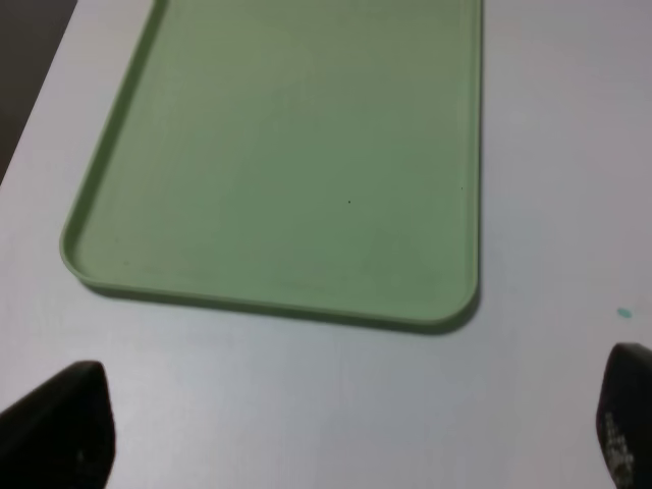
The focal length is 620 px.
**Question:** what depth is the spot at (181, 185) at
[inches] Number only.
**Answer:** 17.0

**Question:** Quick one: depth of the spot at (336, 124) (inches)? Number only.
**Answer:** 18.2

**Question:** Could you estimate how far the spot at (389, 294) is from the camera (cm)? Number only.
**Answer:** 39.2

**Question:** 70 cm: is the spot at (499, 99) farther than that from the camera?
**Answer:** no

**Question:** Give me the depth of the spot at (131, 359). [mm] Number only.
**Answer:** 371

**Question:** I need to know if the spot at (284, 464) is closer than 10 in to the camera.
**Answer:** no

